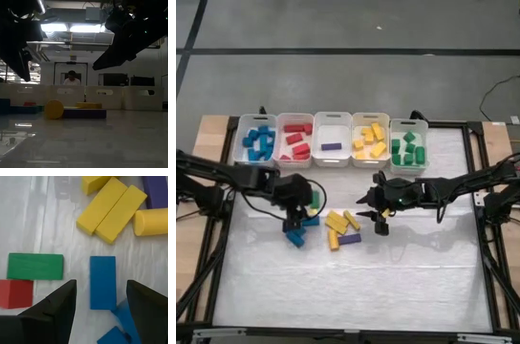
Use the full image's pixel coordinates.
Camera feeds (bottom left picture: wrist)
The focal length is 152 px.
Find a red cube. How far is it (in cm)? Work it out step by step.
Location: (15, 294)
Edge pixels: (14, 308), (15, 279)
Size in pixels = sqrt((15 - 14)^2 + (308 - 279)^2) = 29 px
Actual size: about 3.0 cm
Distance from the camera = focal length * actual size / size in pixels = 152 * 3.0 / 29 = 15.7 cm
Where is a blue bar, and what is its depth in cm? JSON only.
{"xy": [102, 283], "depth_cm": 16.9}
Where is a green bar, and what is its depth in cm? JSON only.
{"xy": [36, 267], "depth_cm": 16.7}
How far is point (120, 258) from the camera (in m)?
0.188
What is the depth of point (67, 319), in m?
0.082
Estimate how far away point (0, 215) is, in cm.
18.6
